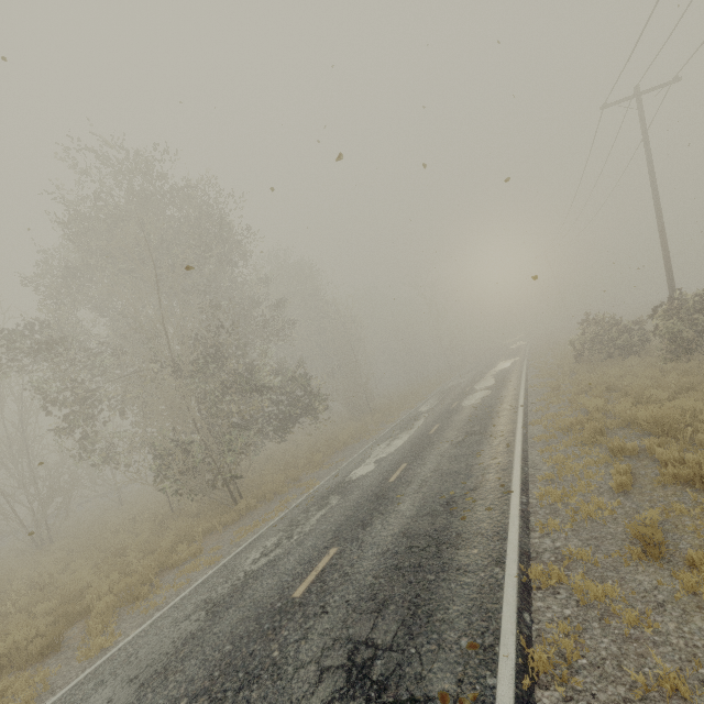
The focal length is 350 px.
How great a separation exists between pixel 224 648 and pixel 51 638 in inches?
222

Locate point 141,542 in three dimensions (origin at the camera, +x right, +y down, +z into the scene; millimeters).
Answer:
(-7752, 7023, 12953)

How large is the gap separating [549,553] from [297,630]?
4.11 meters

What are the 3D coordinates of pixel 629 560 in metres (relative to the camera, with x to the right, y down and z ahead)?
(3.92, 2.94, 4.97)

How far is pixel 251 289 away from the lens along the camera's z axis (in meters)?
21.8

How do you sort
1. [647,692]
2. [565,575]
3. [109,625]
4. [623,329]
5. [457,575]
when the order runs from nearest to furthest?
[647,692] < [565,575] < [457,575] < [109,625] < [623,329]

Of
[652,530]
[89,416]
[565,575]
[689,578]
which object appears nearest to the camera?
[689,578]

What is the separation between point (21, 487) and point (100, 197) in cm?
1612

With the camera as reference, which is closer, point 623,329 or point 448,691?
point 448,691

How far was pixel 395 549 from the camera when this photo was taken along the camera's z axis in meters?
6.79

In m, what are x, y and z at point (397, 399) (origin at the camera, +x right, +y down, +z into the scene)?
(4.39, 4.60, 33.84)

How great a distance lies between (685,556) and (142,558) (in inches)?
573

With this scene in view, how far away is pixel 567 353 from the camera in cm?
2286

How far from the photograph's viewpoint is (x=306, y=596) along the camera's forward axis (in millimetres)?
6172

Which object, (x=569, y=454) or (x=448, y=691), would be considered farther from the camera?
(x=569, y=454)

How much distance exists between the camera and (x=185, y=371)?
13641 mm

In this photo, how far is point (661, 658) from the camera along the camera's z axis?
357 cm

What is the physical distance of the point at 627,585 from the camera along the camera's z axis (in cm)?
457

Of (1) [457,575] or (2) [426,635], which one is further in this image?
(1) [457,575]

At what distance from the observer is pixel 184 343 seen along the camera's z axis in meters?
15.3

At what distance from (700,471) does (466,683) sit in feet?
17.8

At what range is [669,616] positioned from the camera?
398 centimetres
